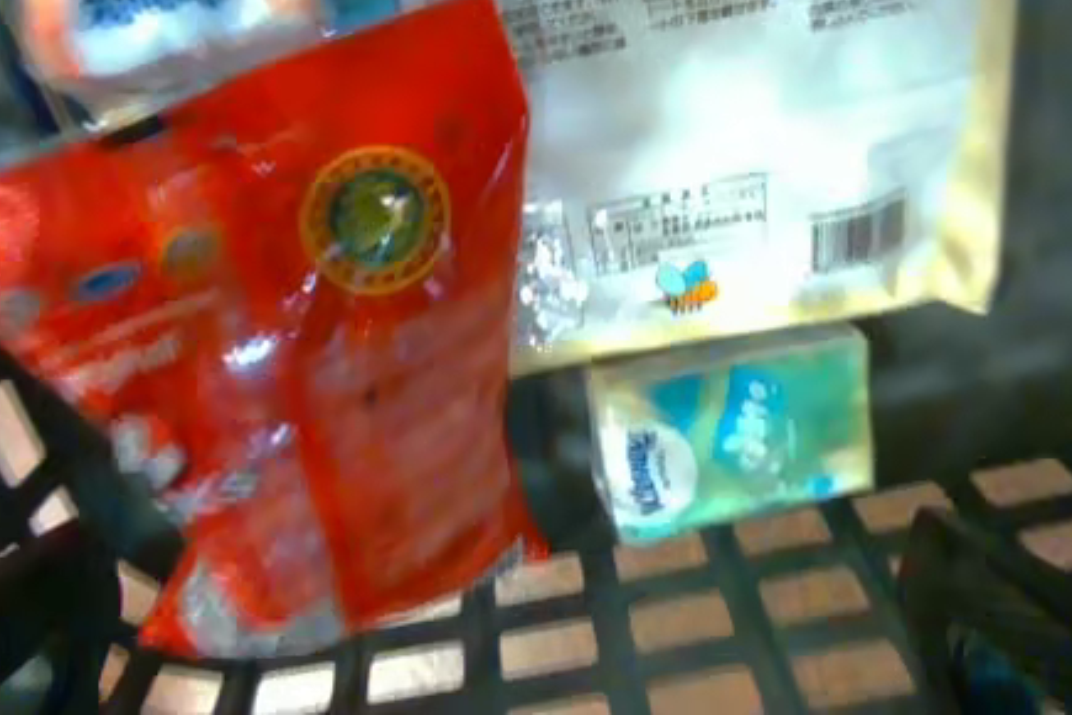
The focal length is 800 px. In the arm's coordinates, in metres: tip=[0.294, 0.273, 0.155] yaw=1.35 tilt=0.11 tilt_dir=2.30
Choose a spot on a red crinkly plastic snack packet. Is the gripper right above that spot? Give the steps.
Red crinkly plastic snack packet: at (235, 272)
Spot straight below the gripper: (488, 322)
Gap right in the picture ~ -0.044 m
Gap up in the picture ~ 0.017 m
Picture right, in the arm's axes = (cos(yaw), sin(yaw)) = (cos(1.35), sin(1.35)) = (0.219, 0.976)
Picture up, in the arm's axes = (-sin(yaw), cos(yaw)) = (-0.976, 0.219)
Move = gap right * picture right + gap up * picture up = -0.044 * (0.219, 0.976) + 0.017 * (-0.976, 0.219) = (-0.026, -0.039) m
New position = tip + move = (0.294, 0.273) + (-0.026, -0.039) = (0.268, 0.234) m
Distance to move = sqrt((-0.026)**2 + (-0.039)**2) = 0.047 m
Lined up (within 0.02 m)? 0.047 >= 0.02, so no
